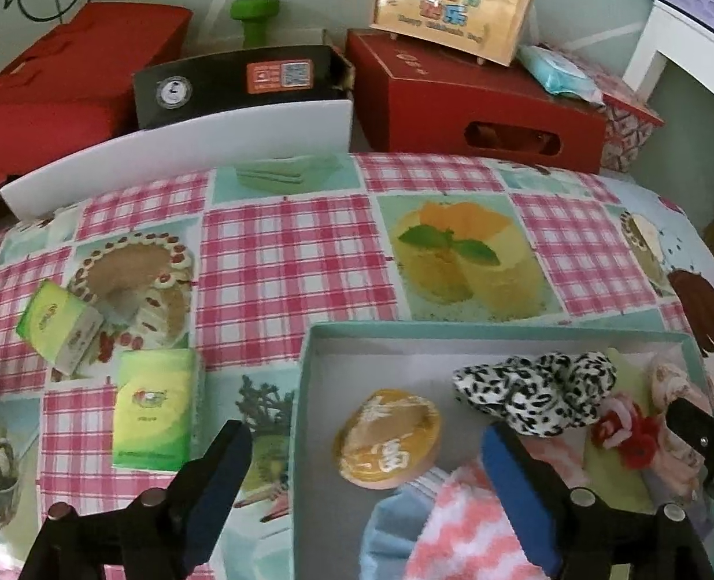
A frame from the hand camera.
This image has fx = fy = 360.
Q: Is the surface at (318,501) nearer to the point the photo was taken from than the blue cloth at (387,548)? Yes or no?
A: No.
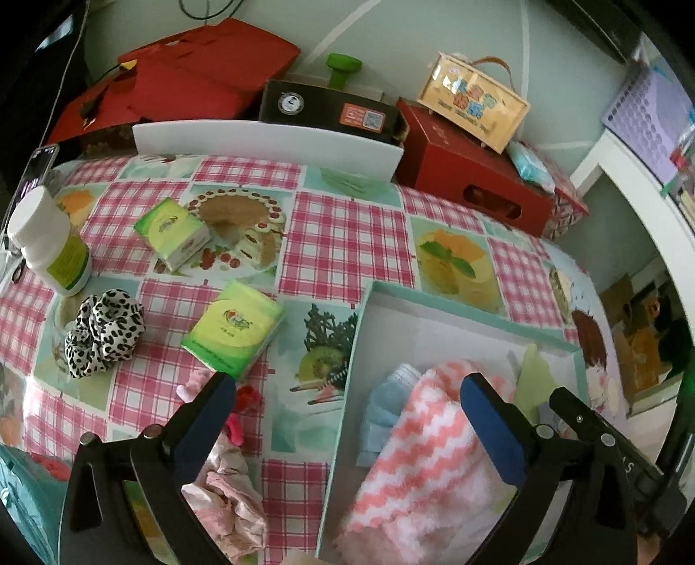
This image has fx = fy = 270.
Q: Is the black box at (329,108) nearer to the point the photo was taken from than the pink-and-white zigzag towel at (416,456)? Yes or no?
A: No.
